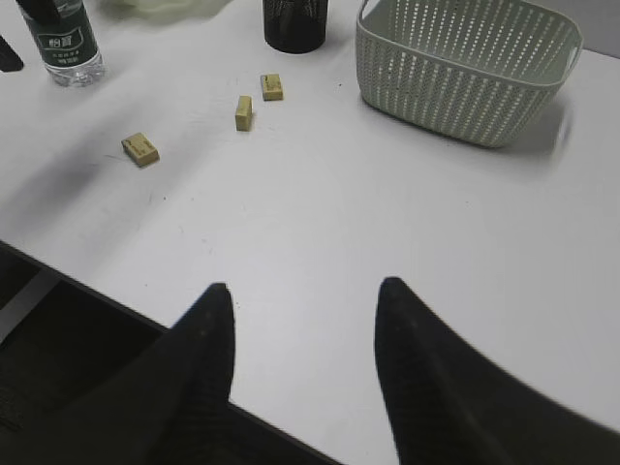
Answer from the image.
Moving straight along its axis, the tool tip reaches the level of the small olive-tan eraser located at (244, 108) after 38.4 cm.
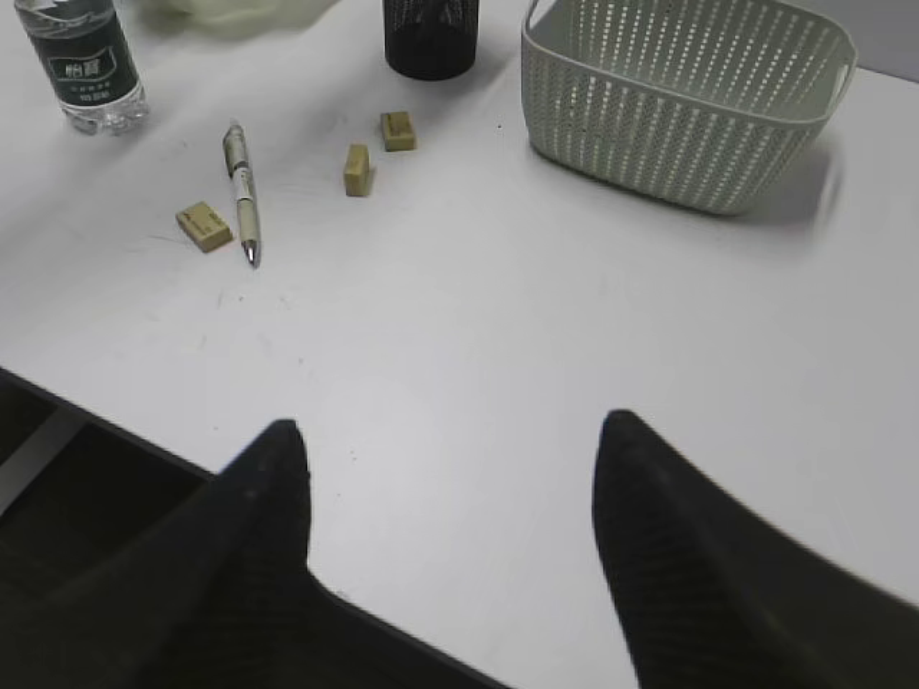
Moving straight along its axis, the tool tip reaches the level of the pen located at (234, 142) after 42.2 cm.
